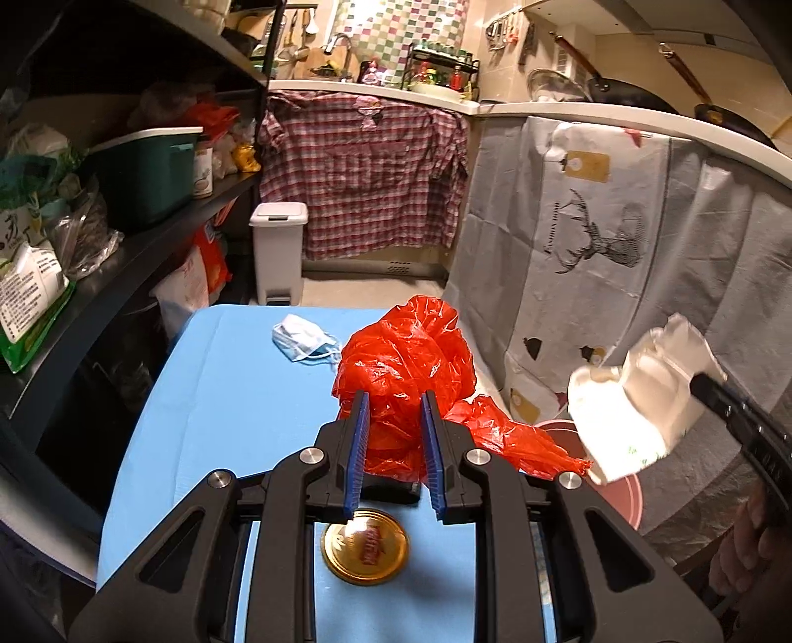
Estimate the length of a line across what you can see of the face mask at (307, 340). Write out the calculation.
True size: about 5.7 cm
Opposite edges: (298, 360), (315, 324)
Size in the image = sqrt((315 - 298)^2 + (360 - 324)^2) = 40 px
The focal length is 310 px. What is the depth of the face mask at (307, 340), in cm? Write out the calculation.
Distance = focal length * true size / size in the image = 310 * 5.7 / 40 = 44.2 cm
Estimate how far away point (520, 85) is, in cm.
97.6
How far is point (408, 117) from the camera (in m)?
0.968
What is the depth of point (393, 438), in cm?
12.2
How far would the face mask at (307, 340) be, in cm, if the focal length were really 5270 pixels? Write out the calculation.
Distance = focal length * true size / size in the image = 5270 * 5.7 / 40 = 751.0 cm
